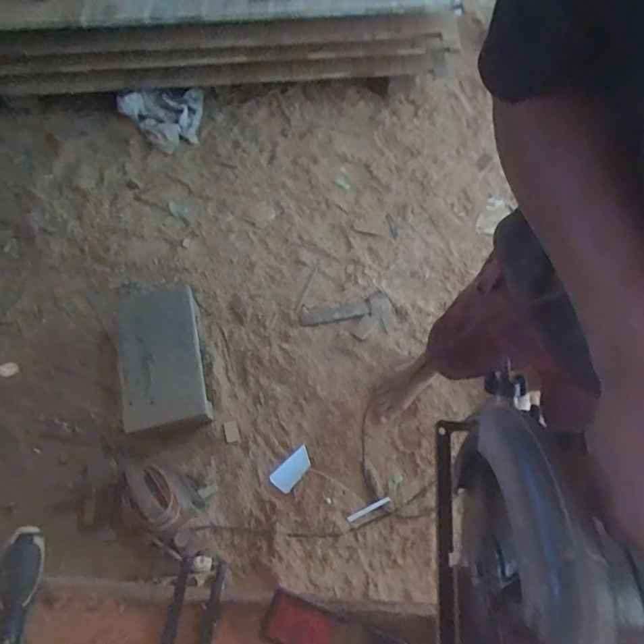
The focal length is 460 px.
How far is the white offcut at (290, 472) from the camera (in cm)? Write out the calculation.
Opposite edges: (271, 484), (307, 450)
True size ≈ 12.2 cm
Size in pixels = √((307 − 271)² + (484 − 450)²) = 50 px
Distance = focal length × true size ÷ size in pixels = 460 × 12.2 ÷ 50 = 112.2 cm
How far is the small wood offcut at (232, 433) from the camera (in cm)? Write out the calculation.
Opposite edges: (229, 421), (234, 443)
True size ≈ 5.8 cm
Size in pixels = √((234 − 229)² + (443 − 421)²) = 23 px
Distance = focal length × true size ÷ size in pixels = 460 × 5.8 ÷ 23 = 116.0 cm
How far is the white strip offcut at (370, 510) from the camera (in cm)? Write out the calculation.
Opposite edges: (347, 521), (390, 497)
True size ≈ 11.6 cm
Size in pixels = √((390 − 347)² + (521 − 497)²) = 49 px
Distance = focal length × true size ÷ size in pixels = 460 × 11.6 ÷ 49 = 108.9 cm
